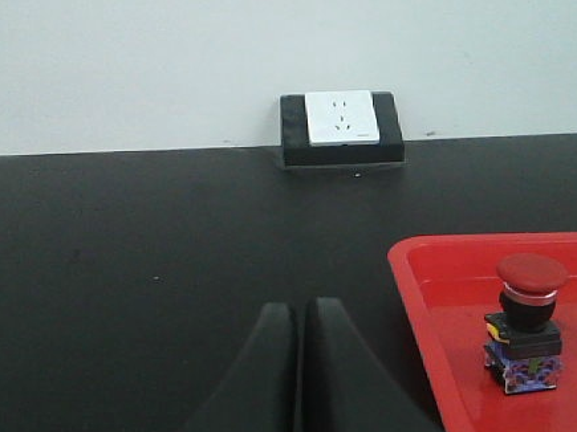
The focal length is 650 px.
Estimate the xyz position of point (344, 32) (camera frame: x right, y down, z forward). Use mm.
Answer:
(71, -233, 819)

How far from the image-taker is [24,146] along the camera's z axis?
858 millimetres

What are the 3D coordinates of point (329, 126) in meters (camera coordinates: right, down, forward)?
(0.051, -0.110, 0.797)

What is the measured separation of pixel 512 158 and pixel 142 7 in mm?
490

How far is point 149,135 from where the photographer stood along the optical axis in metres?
0.861

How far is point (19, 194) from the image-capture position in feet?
2.407

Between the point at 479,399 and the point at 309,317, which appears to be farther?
the point at 479,399

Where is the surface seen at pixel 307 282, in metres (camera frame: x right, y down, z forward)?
(0.015, 0.054, 0.528)

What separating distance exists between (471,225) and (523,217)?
5.7 centimetres

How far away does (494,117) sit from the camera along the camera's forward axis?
0.876 m

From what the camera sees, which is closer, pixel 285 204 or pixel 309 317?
pixel 309 317

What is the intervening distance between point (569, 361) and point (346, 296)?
0.528 feet

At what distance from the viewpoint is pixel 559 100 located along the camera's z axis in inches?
34.30

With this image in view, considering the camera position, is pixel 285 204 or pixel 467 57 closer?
pixel 285 204

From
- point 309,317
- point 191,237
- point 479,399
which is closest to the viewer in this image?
point 309,317

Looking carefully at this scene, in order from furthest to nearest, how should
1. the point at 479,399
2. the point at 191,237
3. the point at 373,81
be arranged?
the point at 373,81 → the point at 191,237 → the point at 479,399

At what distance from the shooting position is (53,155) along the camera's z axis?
0.859m

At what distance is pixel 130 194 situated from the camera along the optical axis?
724 millimetres

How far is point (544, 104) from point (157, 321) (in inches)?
24.77

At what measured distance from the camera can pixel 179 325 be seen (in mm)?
479

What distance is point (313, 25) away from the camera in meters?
0.814

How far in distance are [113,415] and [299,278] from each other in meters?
0.191

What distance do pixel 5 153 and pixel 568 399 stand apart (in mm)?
735
